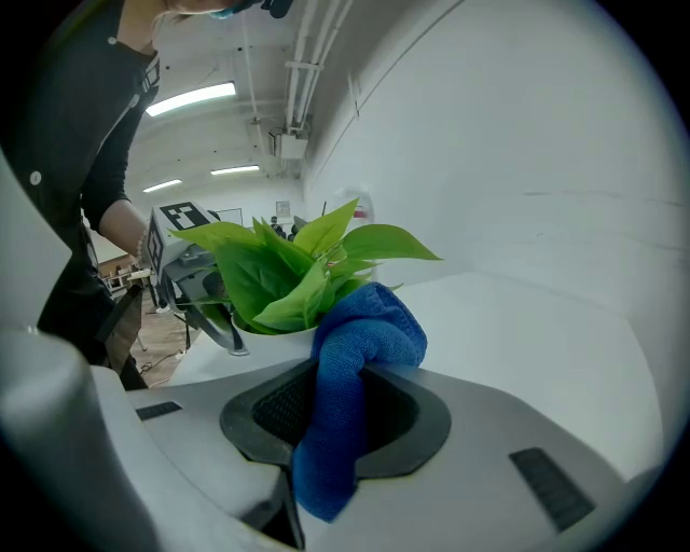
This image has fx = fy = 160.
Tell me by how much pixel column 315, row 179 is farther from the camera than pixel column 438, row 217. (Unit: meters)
2.325 m more distance.
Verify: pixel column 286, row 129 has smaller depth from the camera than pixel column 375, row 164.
No.
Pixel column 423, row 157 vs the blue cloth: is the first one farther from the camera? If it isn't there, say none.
Yes.
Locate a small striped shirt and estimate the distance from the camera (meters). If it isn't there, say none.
none
